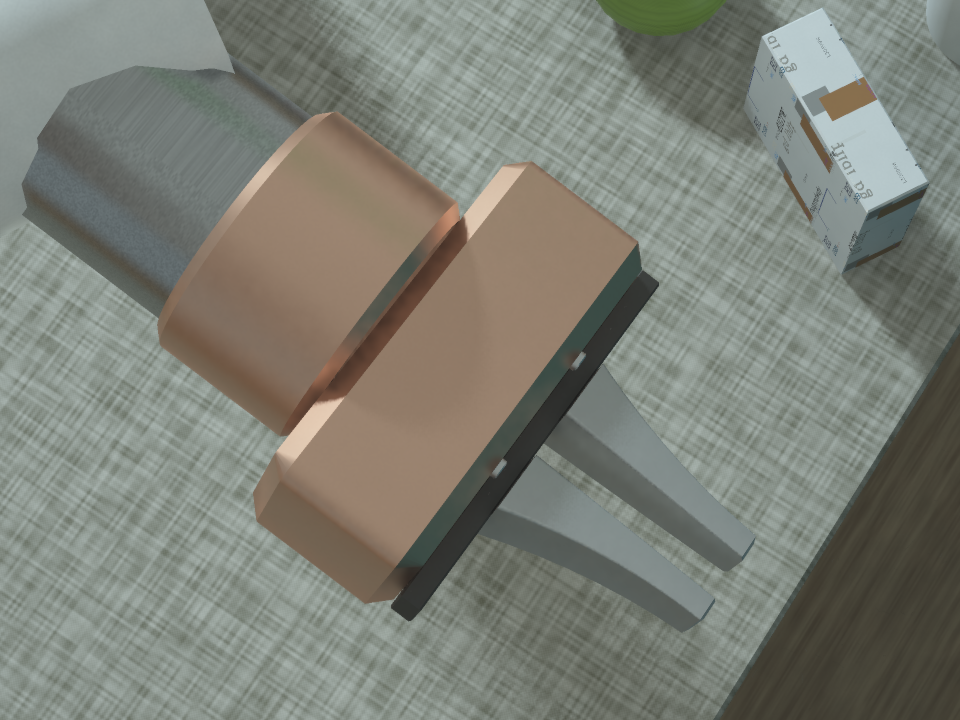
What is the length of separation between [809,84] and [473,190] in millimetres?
150

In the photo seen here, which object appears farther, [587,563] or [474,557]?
[474,557]

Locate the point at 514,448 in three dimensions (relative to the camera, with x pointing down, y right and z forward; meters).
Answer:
(0.021, 0.008, 0.557)

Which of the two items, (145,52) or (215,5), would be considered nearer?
(145,52)

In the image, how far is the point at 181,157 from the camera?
0.536 m

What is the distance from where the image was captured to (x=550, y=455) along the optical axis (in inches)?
37.27

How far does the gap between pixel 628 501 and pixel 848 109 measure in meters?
0.378

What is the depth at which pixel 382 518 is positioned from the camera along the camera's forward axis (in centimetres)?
52.8

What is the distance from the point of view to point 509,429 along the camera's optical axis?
54.5cm

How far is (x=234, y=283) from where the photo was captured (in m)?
0.533

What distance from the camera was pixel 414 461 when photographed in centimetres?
53.4

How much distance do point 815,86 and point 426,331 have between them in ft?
1.340

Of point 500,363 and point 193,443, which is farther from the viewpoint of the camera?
point 193,443

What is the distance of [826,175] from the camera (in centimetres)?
92.6

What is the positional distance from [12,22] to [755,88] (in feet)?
1.590

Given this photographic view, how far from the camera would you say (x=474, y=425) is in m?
0.541

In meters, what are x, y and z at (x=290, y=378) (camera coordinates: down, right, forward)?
(0.004, -0.043, 0.538)
